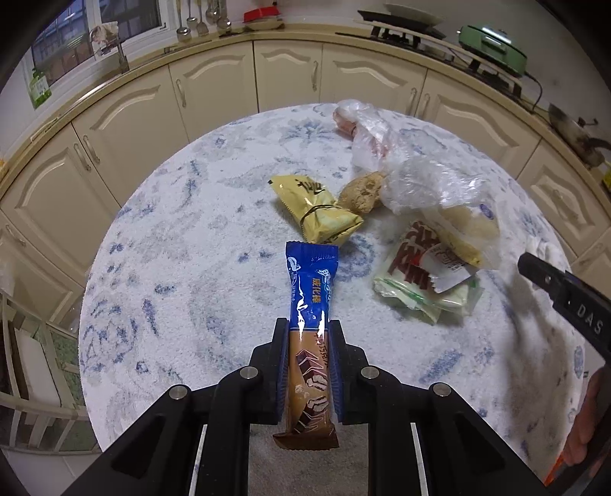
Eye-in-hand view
Prompt: does the spot at (171, 169) sit further than 4 in away from the lens
Write 1 for yes and 0 for no.
Response: 1

Prompt: does the spot at (214, 220) sit further than 20 in away from the lens
Write 1 for yes and 0 for no.
Response: 0

Prompt: does the spot at (206, 242) sit further than 3 in away from the lens
Write 1 for yes and 0 for no.
Response: 1

Prompt: does the spot at (279, 87) sit further than 60 in away from the lens
Write 1 for yes and 0 for no.
Response: 0

Prompt: does the spot at (257, 348) sit further than 2 in away from the lens
Write 1 for yes and 0 for no.
Response: 1

Prompt: does the spot at (135, 266) sit further than 10 in away from the lens
Write 1 for yes and 0 for no.
Response: 0

